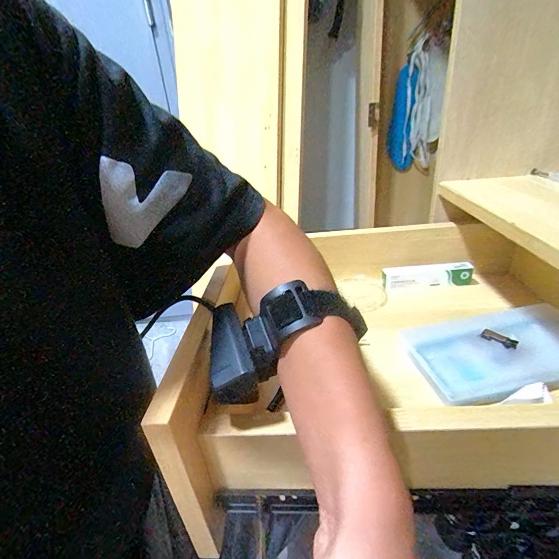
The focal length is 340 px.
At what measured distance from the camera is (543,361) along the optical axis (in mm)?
333

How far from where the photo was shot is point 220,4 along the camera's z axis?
2.946 feet

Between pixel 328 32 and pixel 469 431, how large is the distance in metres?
1.152

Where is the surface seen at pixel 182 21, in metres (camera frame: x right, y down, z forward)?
(-0.280, -0.738, 0.983)

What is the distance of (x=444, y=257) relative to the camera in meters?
0.511

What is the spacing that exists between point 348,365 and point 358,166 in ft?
3.060

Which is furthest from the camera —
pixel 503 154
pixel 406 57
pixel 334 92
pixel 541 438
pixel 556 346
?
pixel 334 92

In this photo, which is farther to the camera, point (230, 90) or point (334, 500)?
point (230, 90)

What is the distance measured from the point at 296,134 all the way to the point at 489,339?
2.153ft

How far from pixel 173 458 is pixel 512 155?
0.696m

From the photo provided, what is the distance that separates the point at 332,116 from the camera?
113.3cm

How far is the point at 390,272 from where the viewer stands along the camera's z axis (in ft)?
1.625

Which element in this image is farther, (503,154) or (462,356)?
(503,154)

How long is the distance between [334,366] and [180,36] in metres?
1.151

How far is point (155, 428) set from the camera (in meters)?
0.187

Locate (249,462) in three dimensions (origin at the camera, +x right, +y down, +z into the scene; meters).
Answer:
(-0.021, 0.128, 0.236)

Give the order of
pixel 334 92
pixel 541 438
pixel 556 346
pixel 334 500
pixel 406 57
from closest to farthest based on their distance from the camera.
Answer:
pixel 334 500, pixel 541 438, pixel 556 346, pixel 406 57, pixel 334 92

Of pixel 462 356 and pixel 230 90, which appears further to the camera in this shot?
pixel 230 90

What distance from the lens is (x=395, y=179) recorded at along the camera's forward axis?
1042 mm

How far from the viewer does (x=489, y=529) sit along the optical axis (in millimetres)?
652

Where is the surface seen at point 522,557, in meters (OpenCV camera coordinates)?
(0.453, 0.520, 0.636)

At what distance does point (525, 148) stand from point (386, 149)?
1.623 feet

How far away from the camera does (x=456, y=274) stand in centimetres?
48.5
